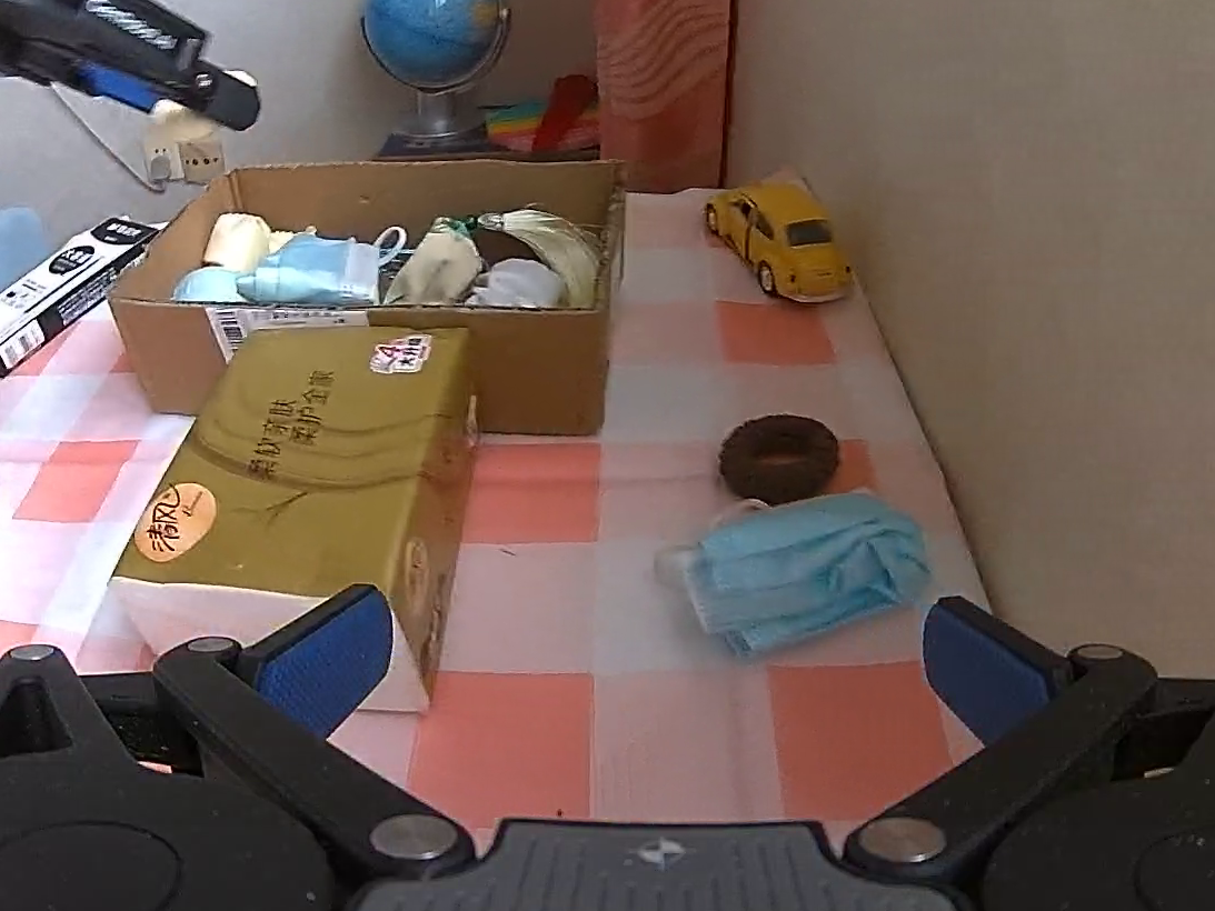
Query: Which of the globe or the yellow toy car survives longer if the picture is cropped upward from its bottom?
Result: the globe
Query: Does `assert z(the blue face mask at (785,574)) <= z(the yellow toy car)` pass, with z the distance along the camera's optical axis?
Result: yes
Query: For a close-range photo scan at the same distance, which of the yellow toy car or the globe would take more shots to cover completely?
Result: the globe
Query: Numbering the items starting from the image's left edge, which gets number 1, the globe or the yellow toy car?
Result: the globe
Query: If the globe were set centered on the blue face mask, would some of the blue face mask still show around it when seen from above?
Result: no
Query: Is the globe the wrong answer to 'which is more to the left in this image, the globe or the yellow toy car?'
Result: no
